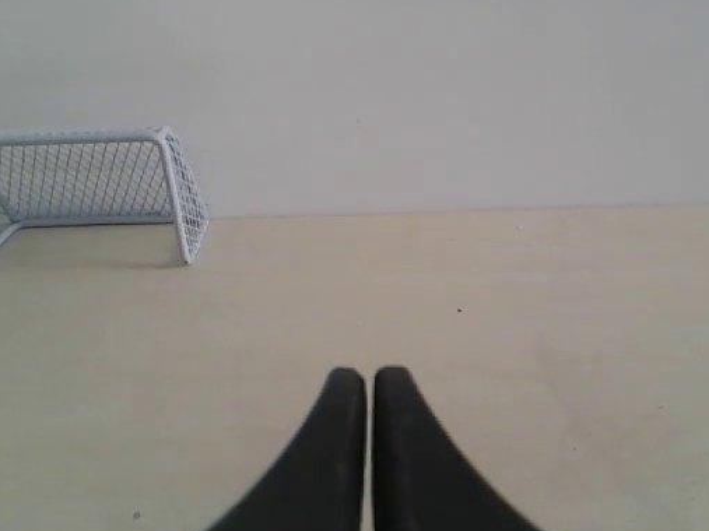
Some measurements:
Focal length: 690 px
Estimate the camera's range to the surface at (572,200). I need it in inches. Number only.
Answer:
26.6
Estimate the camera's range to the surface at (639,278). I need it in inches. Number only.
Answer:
22.4
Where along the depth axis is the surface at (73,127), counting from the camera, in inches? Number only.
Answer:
25.9
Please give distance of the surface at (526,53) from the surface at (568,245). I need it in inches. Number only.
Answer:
6.9
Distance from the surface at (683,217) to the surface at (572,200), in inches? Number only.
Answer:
4.1
